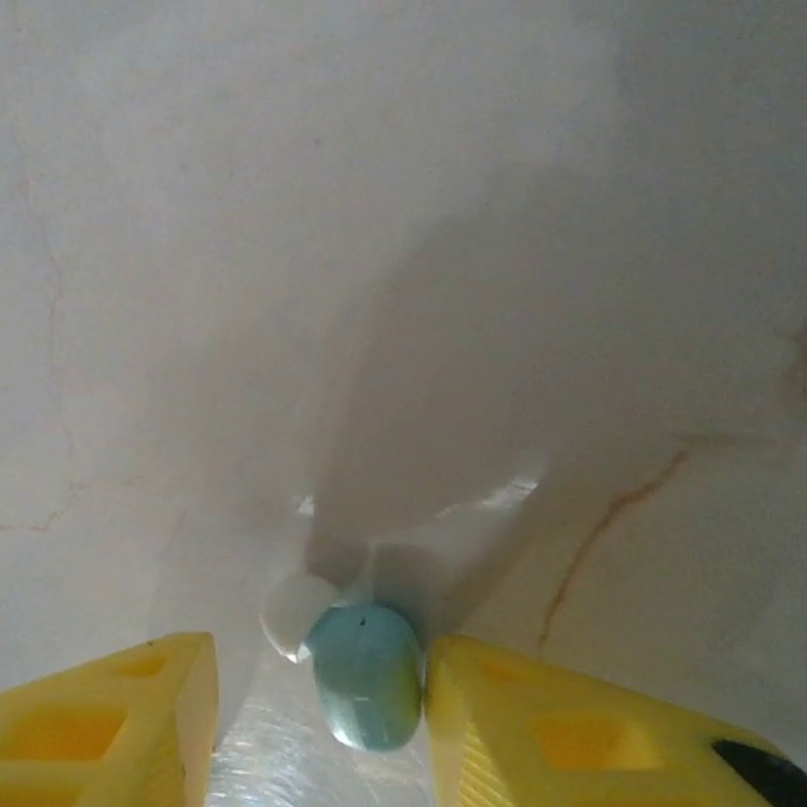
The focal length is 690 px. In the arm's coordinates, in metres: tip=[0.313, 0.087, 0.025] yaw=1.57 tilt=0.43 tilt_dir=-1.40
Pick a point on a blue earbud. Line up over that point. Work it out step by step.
Blue earbud: at (366, 676)
Spot straight below the gripper: (321, 666)
Error right in the picture ≈ 0.007 m
Error up in the picture ≈ 0.002 m
Picture right, in the arm's axes = (cos(yaw), sin(yaw)) = (cos(1.57), sin(1.57)) = (0.001, 1.000)
Picture up, in the arm's axes = (-sin(yaw), cos(yaw)) = (-1.000, 0.001)
Move = error right · picture right + error up · picture up = 0.007 · (0.001, 1.000) + 0.002 · (-1.000, 0.001) = (-0.002, 0.007) m
Target = tip + move = (0.313, 0.087) + (-0.002, 0.007) = (0.311, 0.094) m
Length of the move = √((-0.002)² + 0.007²) = 0.007 m
Lined up to begin with (within 0.02 m)? 0.007 < 0.02, so yes
